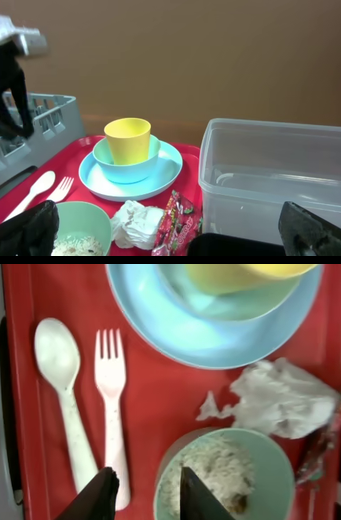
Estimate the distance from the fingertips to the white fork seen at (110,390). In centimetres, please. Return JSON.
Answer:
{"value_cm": 13.1}
